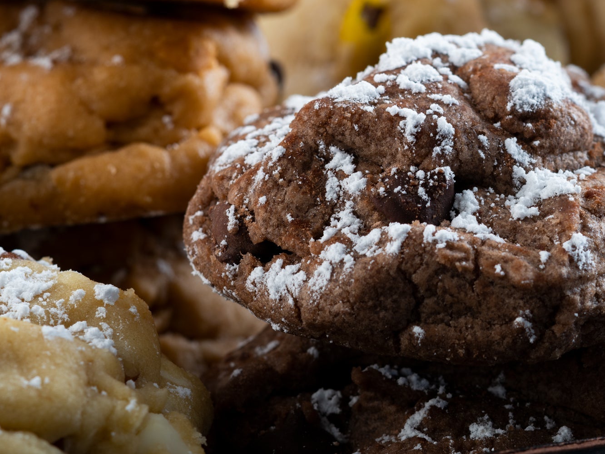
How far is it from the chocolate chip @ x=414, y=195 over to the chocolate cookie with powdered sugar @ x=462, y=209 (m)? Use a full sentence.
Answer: Taking depth into account, the chocolate chip @ x=414, y=195 and the chocolate cookie with powdered sugar @ x=462, y=209 are 0.007m apart.
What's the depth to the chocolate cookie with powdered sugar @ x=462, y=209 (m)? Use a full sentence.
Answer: The camera is separated from the chocolate cookie with powdered sugar @ x=462, y=209 by 0.186m.
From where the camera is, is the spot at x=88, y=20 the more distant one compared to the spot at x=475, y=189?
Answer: Yes
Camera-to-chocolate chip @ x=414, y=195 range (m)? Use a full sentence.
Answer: Relative to the camera, the chocolate chip @ x=414, y=195 sits at a depth of 0.183m.
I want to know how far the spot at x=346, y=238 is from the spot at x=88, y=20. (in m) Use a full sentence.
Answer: Between the spot at x=346, y=238 and the spot at x=88, y=20, the distance is 0.075m.
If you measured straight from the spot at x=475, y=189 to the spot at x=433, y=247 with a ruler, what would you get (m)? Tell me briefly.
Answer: The spot at x=475, y=189 and the spot at x=433, y=247 are 0.016m apart.
